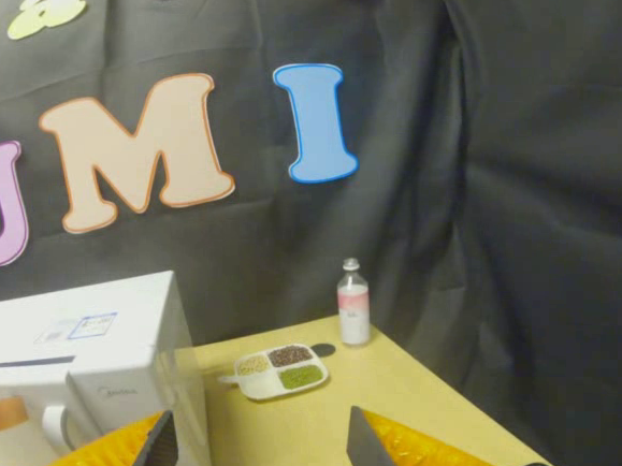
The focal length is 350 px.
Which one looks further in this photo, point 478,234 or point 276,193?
point 478,234

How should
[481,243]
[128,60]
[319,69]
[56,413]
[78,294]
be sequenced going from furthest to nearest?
[481,243]
[319,69]
[128,60]
[78,294]
[56,413]

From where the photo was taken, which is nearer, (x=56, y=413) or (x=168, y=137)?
(x=56, y=413)

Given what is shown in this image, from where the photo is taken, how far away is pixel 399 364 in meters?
0.60

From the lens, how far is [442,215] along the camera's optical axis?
2.929 ft

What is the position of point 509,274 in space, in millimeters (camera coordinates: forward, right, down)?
(805, 532, 104)

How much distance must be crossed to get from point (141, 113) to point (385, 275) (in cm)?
71.3

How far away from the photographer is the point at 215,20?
61.1cm

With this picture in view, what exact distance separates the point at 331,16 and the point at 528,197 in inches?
26.31

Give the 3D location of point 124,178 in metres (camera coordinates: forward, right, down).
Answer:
(0.617, -0.368, -0.135)

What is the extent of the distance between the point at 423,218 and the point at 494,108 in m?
0.40

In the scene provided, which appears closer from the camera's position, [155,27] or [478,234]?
[155,27]

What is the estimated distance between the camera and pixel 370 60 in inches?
29.24

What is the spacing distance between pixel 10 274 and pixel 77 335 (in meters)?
0.51

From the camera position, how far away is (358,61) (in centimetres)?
73.3

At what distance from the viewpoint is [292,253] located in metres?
0.79

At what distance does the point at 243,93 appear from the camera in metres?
0.67

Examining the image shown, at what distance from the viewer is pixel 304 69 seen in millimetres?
692

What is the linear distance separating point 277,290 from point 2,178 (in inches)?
28.04

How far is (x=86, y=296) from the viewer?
1.368 feet

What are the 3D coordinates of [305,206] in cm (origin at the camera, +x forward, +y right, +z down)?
(77.1, -1.1, -6.7)

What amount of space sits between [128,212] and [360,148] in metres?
0.54

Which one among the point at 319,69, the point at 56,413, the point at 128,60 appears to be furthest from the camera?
the point at 319,69
